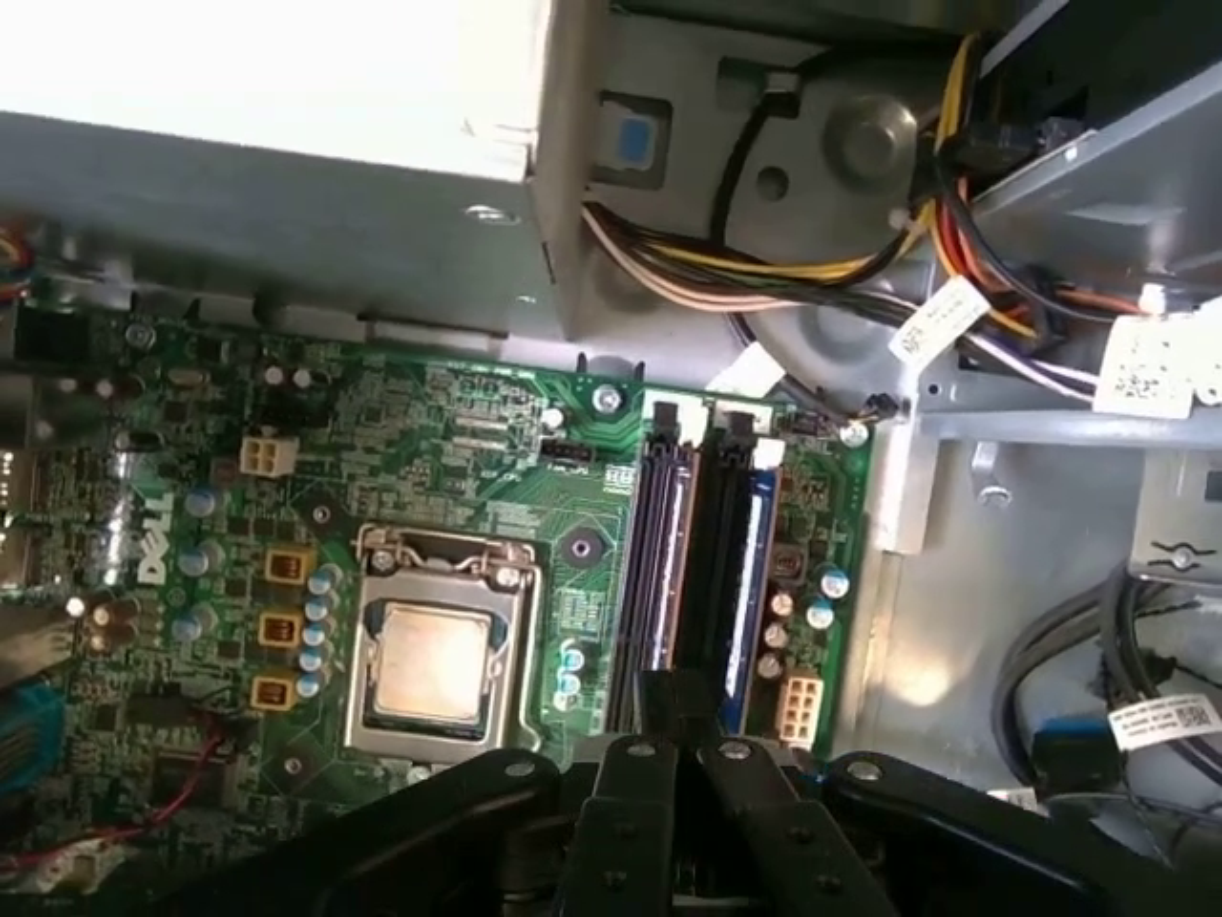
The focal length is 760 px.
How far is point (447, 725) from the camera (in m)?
0.22
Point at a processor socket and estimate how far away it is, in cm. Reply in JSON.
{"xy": [447, 600], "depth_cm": 21.4}
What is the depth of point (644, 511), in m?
0.21
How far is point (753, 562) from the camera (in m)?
0.20
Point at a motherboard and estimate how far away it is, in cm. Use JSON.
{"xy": [340, 568], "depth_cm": 21.6}
